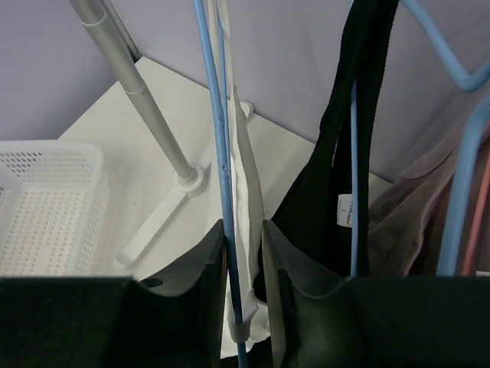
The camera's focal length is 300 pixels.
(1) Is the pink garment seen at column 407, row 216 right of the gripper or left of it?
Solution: To center on the pink garment seen at column 407, row 216, the arm must translate right.
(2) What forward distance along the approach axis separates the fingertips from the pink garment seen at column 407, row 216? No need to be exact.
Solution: Along the tool axis, the pink garment seen at column 407, row 216 sits beyond the tool tip by 7 centimetres.
